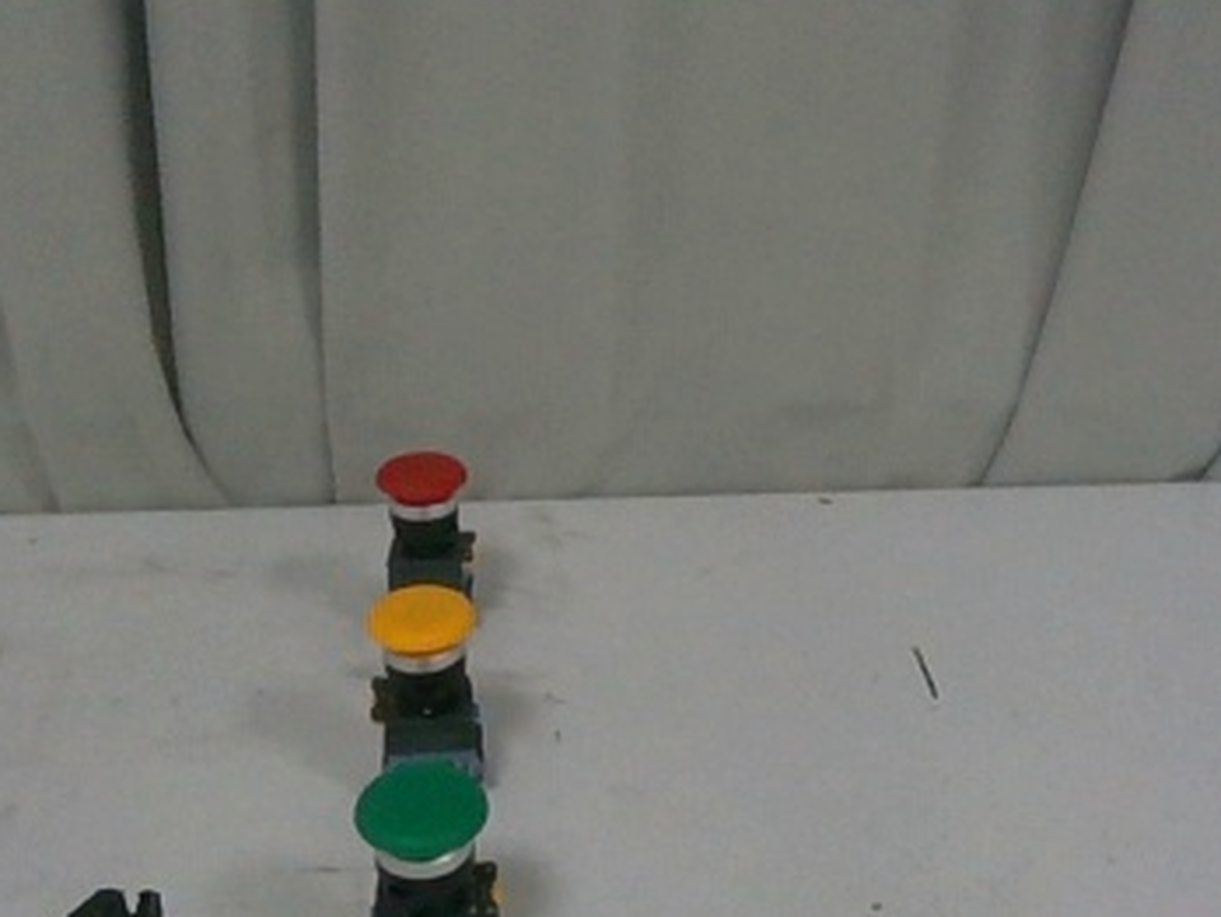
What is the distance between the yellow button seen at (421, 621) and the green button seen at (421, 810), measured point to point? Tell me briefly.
0.102 metres
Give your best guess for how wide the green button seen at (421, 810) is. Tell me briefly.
Somewhere near 0.034 metres.
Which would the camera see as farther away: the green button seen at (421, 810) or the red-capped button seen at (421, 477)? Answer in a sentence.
It would be the red-capped button.
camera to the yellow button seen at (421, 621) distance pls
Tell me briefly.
Roughly 0.486 metres.
